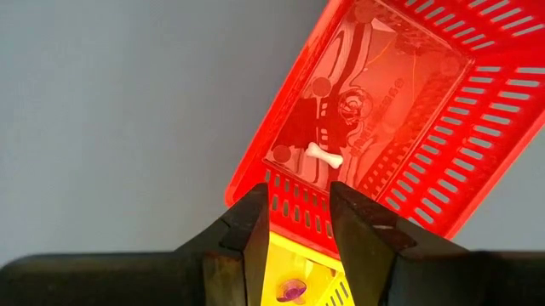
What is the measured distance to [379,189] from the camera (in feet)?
0.63

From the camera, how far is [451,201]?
0.15 meters

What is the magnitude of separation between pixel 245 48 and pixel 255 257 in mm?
136

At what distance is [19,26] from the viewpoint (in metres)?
0.17

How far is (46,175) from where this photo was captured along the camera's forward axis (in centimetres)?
18.9

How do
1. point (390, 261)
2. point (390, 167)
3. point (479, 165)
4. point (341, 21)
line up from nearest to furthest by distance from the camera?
point (390, 261)
point (479, 165)
point (341, 21)
point (390, 167)

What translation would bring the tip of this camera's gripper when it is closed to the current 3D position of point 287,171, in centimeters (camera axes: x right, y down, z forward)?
(0.0, -0.6, 7.7)

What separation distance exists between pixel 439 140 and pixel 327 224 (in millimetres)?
88

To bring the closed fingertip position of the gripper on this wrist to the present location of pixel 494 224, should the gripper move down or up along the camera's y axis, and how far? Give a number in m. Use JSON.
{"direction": "down", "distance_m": 0.035}

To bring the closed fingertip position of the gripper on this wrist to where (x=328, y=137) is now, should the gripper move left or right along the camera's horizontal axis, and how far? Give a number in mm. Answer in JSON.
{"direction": "right", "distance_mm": 27}

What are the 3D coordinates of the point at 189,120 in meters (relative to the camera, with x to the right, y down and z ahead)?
(-0.054, -0.021, 0.181)

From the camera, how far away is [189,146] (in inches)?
7.30

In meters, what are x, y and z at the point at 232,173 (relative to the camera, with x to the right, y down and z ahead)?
(-0.027, 0.015, 0.190)

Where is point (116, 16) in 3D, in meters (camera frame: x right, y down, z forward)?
(-0.094, -0.083, 0.166)

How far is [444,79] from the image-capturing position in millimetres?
174

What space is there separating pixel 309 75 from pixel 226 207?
0.350ft

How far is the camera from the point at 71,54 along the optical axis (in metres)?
0.17

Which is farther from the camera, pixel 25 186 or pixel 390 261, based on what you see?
pixel 25 186

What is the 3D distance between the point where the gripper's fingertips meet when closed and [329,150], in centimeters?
8.2

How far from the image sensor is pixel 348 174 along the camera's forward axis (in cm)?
18.8

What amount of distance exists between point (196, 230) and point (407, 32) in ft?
0.63

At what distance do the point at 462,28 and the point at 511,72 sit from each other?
35 mm

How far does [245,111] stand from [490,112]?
0.460ft

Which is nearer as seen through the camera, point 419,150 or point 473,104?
point 473,104

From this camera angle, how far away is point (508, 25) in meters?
0.14

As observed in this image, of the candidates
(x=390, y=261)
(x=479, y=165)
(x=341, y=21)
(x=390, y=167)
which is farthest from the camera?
(x=390, y=167)

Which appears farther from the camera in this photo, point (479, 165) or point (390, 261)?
point (479, 165)
